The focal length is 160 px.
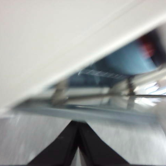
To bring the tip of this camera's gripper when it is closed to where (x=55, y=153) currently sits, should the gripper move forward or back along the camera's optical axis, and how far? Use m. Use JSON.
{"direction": "back", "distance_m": 0.048}

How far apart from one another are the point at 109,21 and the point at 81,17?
0.021m

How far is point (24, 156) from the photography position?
19.6 cm

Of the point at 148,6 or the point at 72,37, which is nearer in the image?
the point at 148,6

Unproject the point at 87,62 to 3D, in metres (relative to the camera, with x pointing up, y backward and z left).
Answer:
(0.014, -0.108, -0.003)

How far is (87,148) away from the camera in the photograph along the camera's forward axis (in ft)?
0.251

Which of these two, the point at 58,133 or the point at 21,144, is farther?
the point at 58,133

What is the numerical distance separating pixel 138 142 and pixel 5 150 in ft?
1.522

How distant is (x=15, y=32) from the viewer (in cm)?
13.7

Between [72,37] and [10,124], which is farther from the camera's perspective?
[10,124]

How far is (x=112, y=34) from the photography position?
0.327ft

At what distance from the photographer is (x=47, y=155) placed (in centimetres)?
7.4

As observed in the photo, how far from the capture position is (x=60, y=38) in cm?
11.6

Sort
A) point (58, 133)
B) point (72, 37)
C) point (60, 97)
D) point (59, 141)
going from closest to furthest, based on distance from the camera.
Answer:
point (59, 141) < point (72, 37) < point (60, 97) < point (58, 133)

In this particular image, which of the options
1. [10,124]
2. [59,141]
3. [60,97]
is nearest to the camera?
[59,141]

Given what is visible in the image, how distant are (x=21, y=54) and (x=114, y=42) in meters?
0.079

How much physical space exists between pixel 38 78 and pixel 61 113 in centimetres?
3.9

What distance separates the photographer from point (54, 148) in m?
0.079

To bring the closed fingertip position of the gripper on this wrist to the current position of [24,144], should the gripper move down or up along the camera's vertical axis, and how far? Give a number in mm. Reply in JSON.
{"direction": "down", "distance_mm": 51}

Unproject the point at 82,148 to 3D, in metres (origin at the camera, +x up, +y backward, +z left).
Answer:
(-0.039, -0.093, 0.000)

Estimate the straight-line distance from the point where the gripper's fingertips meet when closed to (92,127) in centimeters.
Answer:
23.3

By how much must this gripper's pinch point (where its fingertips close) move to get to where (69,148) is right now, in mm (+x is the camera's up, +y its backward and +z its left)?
(-5, 41, 5)

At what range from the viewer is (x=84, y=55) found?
0.353 feet

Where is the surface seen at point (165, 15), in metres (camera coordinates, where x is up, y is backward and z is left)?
(0.037, -0.089, -0.046)

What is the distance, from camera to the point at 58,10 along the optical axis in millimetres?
118

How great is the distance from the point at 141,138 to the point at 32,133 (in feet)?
1.513
